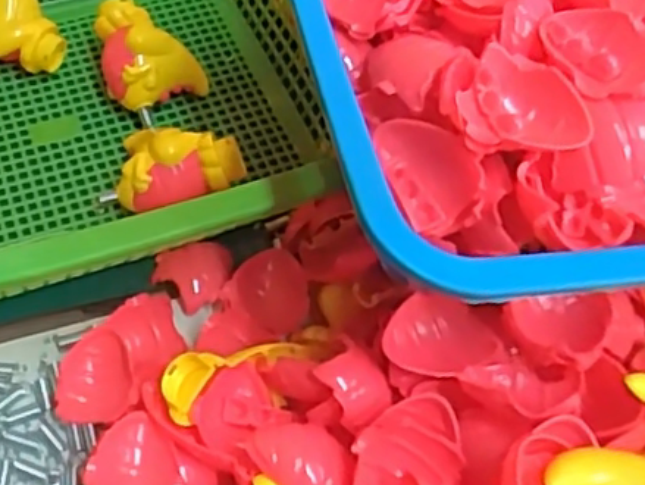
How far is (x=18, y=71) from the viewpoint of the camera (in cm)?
47.7

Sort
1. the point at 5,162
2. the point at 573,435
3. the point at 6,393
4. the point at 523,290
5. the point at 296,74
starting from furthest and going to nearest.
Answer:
the point at 296,74 → the point at 5,162 → the point at 6,393 → the point at 573,435 → the point at 523,290

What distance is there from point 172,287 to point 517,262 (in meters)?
0.188

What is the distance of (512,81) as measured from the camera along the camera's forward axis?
32.3 centimetres

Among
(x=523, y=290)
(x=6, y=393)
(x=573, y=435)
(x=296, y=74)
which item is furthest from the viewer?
(x=296, y=74)

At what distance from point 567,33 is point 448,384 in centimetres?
14.9

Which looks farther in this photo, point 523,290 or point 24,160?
point 24,160

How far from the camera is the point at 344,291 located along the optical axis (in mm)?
422

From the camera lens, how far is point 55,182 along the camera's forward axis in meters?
0.450

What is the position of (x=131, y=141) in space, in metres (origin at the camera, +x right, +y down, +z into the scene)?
(-0.108, -0.057, 0.458)

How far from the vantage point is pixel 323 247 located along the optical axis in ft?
1.438

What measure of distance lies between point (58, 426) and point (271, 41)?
265 millimetres

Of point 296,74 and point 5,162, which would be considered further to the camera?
point 296,74

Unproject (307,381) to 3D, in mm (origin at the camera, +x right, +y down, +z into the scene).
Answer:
(-8, 58, 368)

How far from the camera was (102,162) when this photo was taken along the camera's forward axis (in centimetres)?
46.0

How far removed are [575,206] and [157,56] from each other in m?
0.247

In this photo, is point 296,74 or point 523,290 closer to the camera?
point 523,290

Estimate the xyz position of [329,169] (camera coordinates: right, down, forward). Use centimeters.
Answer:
(0.3, -3.3, 37.6)

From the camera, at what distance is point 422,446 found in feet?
1.133

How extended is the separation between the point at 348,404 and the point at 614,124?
0.149 m

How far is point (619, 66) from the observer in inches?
13.10

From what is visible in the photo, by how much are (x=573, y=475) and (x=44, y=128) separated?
12.69 inches

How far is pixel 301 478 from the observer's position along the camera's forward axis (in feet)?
1.135
